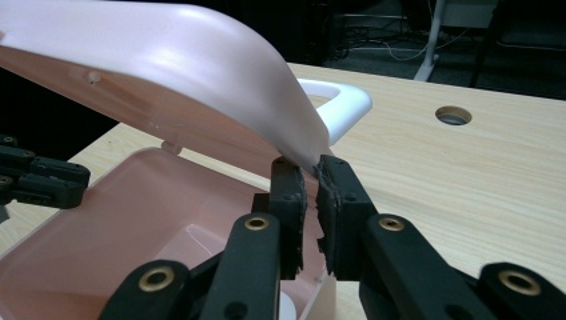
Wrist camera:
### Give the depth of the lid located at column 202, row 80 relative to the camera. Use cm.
7.4

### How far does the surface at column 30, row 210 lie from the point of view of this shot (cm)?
42.3

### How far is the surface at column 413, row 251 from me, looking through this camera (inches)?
2.4

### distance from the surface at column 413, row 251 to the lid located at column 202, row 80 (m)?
0.064

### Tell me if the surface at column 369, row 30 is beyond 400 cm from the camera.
Nope.

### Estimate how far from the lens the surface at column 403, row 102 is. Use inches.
18.8

